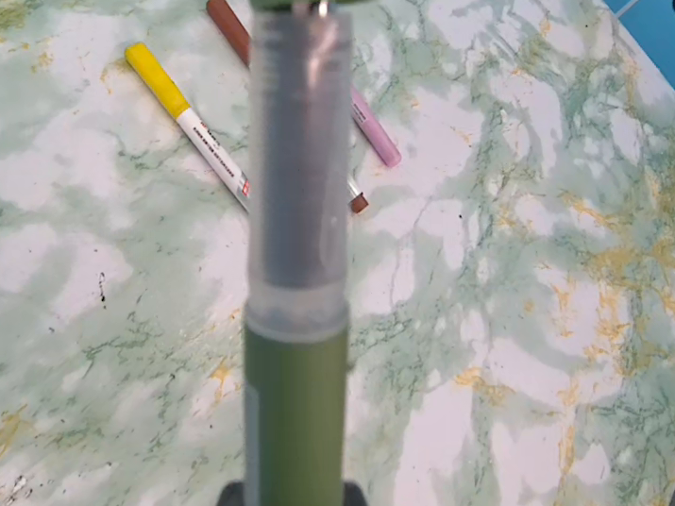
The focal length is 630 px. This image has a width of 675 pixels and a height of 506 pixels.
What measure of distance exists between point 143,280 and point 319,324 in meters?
0.231

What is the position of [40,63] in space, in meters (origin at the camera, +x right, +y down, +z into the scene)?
(-0.143, -0.086, 0.284)

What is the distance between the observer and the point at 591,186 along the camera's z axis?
1.586ft

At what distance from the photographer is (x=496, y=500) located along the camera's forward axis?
13.59 inches

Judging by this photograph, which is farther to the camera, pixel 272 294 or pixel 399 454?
pixel 399 454

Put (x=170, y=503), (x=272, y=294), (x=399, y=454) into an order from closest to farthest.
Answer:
1. (x=272, y=294)
2. (x=170, y=503)
3. (x=399, y=454)

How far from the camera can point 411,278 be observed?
36.2 centimetres

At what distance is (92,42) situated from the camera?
0.302 meters

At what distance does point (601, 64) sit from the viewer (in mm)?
556

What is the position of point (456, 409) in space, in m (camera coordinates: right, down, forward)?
(0.060, 0.072, 0.350)

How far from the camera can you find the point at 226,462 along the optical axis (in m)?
0.278

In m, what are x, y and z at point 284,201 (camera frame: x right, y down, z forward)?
(-0.005, -0.005, 0.060)

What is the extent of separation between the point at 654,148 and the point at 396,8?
26.1 cm

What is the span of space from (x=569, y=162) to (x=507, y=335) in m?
0.158

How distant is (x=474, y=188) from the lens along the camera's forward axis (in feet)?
1.366

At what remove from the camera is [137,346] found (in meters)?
0.271

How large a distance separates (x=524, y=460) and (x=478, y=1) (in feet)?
1.036

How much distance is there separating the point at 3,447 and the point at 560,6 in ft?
1.733

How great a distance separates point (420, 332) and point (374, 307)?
1.18 inches

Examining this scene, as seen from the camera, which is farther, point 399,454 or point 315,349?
point 399,454

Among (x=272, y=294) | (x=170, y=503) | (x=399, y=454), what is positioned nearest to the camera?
(x=272, y=294)

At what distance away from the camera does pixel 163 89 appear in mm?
305

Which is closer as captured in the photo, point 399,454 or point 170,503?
point 170,503
